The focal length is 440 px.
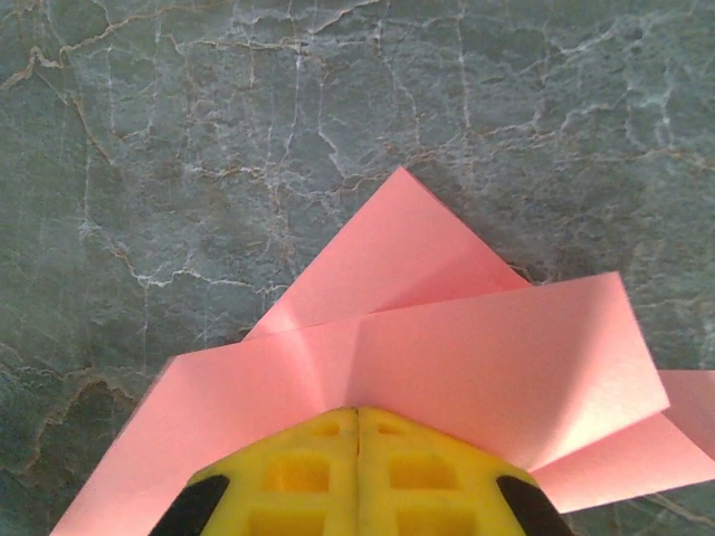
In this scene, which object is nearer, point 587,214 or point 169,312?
point 587,214

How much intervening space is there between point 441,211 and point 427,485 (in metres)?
0.050

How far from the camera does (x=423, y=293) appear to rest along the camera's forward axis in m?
0.087

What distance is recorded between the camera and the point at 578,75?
79 mm

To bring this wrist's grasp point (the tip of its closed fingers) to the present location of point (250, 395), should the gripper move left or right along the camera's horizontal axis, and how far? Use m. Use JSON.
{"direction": "left", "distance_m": 0.025}

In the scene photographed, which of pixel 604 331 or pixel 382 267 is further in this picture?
pixel 382 267

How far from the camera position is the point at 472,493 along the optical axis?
0.197 feet

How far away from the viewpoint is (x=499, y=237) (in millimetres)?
84

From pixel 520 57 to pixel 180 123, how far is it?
8.0 centimetres

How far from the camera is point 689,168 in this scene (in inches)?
2.89

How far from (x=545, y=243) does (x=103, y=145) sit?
0.376ft

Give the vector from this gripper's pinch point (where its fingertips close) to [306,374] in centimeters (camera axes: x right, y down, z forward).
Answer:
(-1.3, -1.1, 0.3)

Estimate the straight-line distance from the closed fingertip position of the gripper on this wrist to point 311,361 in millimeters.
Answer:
18

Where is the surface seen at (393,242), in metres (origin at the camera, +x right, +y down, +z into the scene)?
(0.006, -0.004, 0.089)

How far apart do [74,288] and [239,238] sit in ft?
0.188

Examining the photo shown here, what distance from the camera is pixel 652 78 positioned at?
75 mm

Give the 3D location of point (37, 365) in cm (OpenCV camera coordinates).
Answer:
(-9.6, 3.0, 12.9)

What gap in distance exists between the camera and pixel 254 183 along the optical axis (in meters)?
0.102

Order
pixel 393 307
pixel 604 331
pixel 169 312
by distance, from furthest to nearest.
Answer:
1. pixel 169 312
2. pixel 393 307
3. pixel 604 331

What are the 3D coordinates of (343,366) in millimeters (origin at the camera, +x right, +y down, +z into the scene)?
(-4, 22, 93)

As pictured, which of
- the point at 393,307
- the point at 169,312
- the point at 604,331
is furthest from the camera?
the point at 169,312

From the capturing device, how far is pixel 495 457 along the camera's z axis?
70 millimetres

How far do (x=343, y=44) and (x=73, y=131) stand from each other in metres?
0.083

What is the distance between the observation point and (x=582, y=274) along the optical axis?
3.12 inches

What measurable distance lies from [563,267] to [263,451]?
62mm

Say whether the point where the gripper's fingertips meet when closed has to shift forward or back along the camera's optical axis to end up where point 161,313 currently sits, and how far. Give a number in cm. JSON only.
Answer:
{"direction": "forward", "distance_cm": 1.9}

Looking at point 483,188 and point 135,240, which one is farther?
point 135,240
